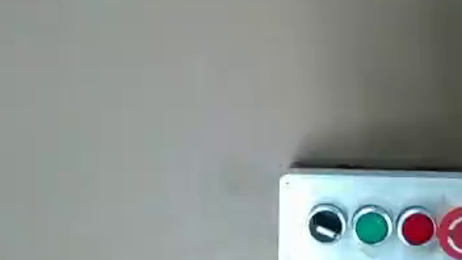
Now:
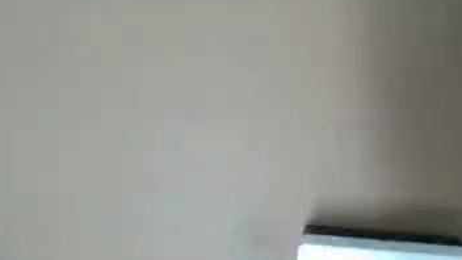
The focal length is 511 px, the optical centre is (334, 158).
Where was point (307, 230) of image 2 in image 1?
[293, 166]
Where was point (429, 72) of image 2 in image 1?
out of view
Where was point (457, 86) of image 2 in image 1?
out of view
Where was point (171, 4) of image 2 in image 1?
out of view
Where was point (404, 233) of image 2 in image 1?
[412, 165]
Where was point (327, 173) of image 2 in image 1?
[312, 98]
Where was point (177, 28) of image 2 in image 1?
out of view
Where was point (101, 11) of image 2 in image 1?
out of view
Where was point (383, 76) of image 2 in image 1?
out of view
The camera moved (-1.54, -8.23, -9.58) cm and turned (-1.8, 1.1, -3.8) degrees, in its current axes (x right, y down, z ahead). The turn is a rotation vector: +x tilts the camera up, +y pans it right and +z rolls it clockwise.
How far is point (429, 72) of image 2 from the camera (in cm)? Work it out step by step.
Match in image 1: out of view, so can't triangulate
Estimated depth: about 51.4 cm
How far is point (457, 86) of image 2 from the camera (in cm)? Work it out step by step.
Match in image 1: out of view, so can't triangulate
Estimated depth: about 51.7 cm
